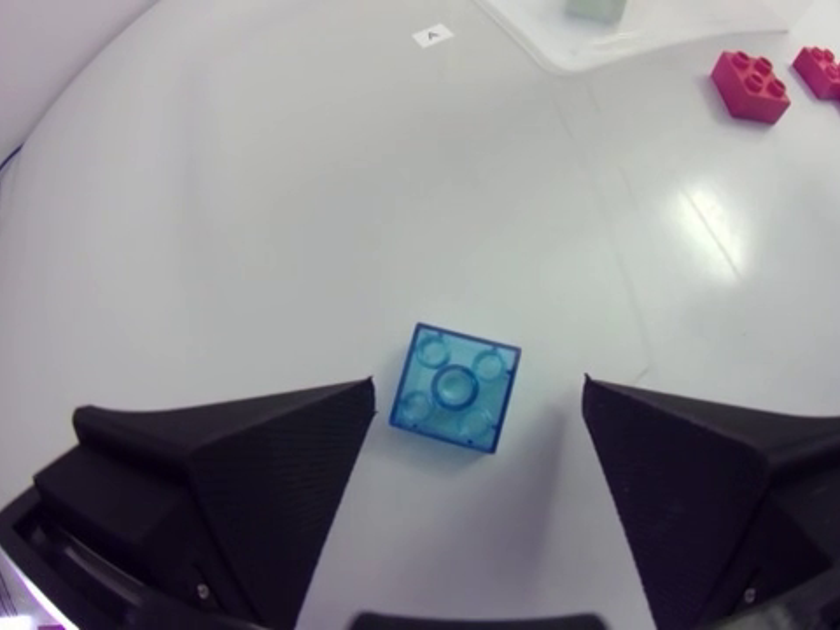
(1) is the translucent blue duplo brick at pixel (461, 366) over 6 centimeters wide
Solution: No
(2) Where along the depth axis is the translucent blue duplo brick at pixel (461, 366), counting from the camera (cm)?
Solution: 10.8
